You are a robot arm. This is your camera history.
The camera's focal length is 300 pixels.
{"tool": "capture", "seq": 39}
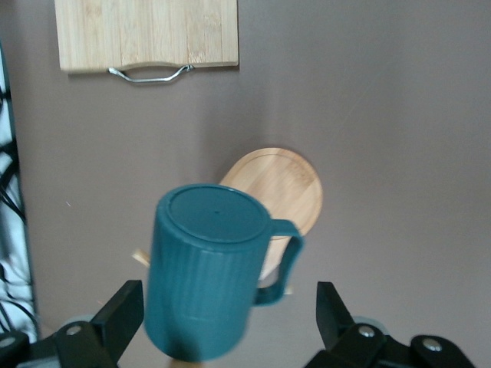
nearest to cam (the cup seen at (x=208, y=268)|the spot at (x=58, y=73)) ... The cup seen at (x=208, y=268).
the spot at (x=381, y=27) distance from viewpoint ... 395 mm.
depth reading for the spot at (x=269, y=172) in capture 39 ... 410 mm.
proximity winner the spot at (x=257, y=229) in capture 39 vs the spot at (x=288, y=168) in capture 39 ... The spot at (x=257, y=229) in capture 39.
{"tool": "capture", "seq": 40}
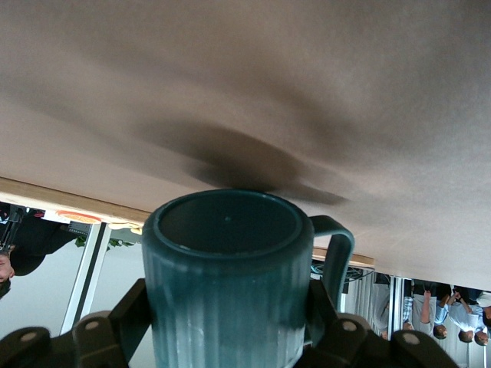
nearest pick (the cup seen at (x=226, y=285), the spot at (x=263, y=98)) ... The spot at (x=263, y=98).
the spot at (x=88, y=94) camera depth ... 94 mm.
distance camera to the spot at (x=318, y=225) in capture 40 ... 154 mm.
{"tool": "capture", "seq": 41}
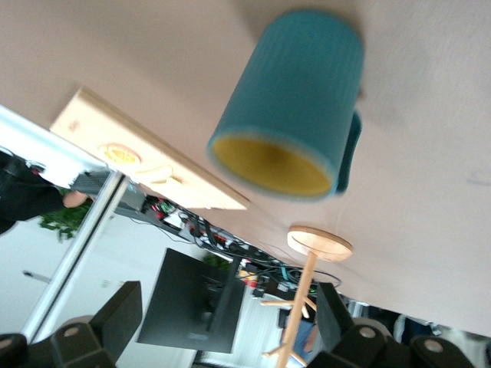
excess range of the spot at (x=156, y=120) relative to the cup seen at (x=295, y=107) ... 242 mm.
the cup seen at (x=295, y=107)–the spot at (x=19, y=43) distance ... 364 mm.
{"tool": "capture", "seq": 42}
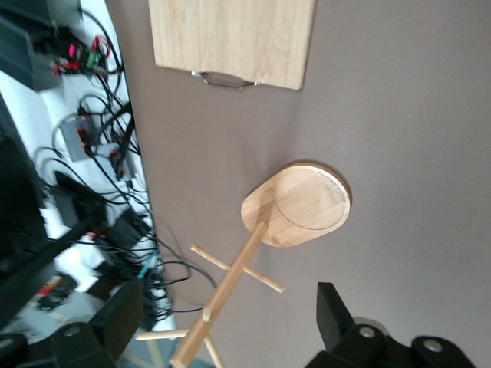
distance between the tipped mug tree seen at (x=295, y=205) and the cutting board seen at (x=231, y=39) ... 280 mm.
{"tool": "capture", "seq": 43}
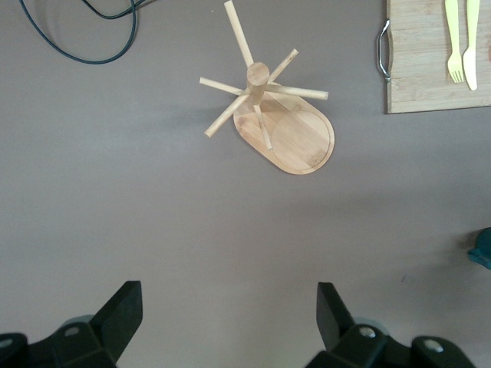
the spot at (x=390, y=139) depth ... 611 mm.
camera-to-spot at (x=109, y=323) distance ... 118 mm.
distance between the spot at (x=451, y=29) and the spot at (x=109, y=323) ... 717 mm.
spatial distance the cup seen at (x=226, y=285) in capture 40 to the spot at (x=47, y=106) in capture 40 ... 91 mm.
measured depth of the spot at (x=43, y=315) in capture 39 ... 455 mm.
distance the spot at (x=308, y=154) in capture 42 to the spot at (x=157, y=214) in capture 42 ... 422 mm.
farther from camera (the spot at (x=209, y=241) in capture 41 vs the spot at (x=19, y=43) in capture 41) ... The spot at (x=209, y=241) in capture 41.
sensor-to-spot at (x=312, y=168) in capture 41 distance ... 185 mm.
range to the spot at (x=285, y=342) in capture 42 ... 779 mm.
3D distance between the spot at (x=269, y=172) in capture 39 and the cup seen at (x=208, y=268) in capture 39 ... 258 mm.
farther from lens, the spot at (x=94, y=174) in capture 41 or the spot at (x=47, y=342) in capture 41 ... The spot at (x=94, y=174) in capture 41.
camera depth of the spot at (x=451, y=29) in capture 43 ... 559 mm.
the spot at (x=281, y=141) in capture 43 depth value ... 601 mm.
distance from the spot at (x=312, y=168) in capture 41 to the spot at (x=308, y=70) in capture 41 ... 57 mm.
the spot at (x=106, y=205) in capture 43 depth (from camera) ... 632 mm.
